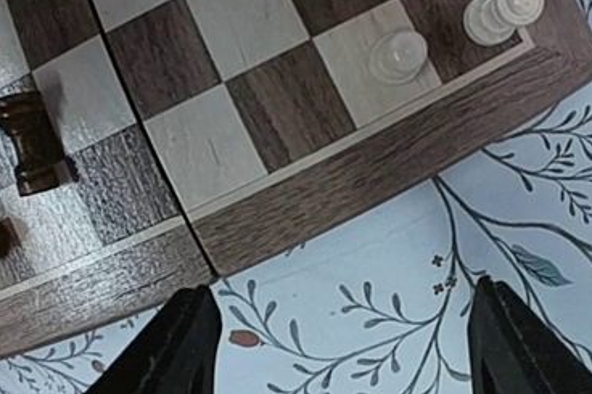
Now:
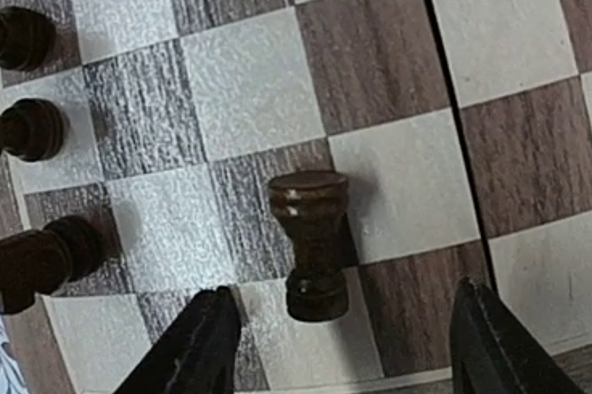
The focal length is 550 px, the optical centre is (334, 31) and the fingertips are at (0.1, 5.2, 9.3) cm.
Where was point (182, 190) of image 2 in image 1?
out of view
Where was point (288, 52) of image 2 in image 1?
[3, 21]
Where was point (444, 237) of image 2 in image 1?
[112, 125]
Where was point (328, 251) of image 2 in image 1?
[31, 141]
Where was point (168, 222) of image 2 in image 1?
out of view
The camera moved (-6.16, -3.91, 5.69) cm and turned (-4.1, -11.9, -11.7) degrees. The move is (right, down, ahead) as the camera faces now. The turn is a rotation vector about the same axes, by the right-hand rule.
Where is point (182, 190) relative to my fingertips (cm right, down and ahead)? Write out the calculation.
Match in image 1: out of view, so can't triangulate
Depth by eye ~ 12.5 cm
Right of the camera ~ -3.6 cm
Down from the camera ~ 3.8 cm
From the fingertips = (right, down, depth) - fingertips = (-3.6, 3.8, 12.5) - (0.1, 5.2, 9.3) = (-3.7, -1.4, 3.2) cm
Between the fingers? no
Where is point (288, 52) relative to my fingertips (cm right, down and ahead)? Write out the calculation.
Match in image 1: (3, 21)
Lens distortion: too large to triangulate
Depth by eye ~ 12.4 cm
Right of the camera = (x - centre x) * depth / focal length = (288 - 334) * 12.4 / 550 = -1.0 cm
Down from the camera = (y - centre y) * depth / focal length = (52 - 31) * 12.4 / 550 = 0.5 cm
From the fingertips = (right, down, depth) - fingertips = (-1.0, 0.5, 12.4) - (0.1, 5.2, 9.3) = (-1.1, -4.7, 3.1) cm
Between the fingers? no
